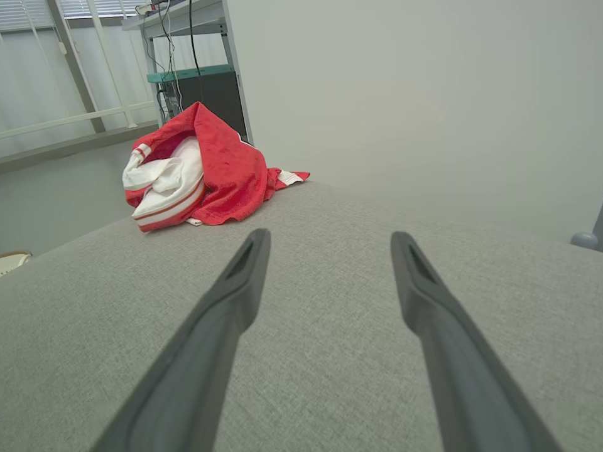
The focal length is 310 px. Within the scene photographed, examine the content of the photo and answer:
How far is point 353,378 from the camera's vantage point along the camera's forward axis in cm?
19.3

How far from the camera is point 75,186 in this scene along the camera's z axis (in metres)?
1.836

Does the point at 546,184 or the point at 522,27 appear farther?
the point at 546,184

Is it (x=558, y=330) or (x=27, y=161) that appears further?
(x=27, y=161)

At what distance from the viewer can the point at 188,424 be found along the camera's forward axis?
5.6 centimetres

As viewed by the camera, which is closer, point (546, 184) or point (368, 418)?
point (368, 418)

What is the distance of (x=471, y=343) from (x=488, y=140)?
616 millimetres

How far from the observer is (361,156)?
0.791 meters

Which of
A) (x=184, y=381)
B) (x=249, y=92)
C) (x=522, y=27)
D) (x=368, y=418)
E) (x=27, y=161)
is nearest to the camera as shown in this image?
(x=184, y=381)

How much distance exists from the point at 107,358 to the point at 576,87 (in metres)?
0.687

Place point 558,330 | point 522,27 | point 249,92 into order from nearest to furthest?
point 558,330, point 522,27, point 249,92

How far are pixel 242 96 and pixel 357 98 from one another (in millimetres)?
479

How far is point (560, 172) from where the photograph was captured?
1.595 ft

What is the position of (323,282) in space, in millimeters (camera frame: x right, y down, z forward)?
(20, 51, 279)

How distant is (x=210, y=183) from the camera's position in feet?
1.375

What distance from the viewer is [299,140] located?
941 mm

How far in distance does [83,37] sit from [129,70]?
305mm

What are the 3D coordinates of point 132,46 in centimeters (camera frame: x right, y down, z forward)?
(-116.5, -123.9, 218.7)

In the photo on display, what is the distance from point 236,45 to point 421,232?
89.6cm

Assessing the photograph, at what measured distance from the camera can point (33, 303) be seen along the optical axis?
329 millimetres

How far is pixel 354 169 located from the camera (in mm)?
828

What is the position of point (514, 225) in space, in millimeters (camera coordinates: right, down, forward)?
(430, -2, 578)

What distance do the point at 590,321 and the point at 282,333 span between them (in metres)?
0.229
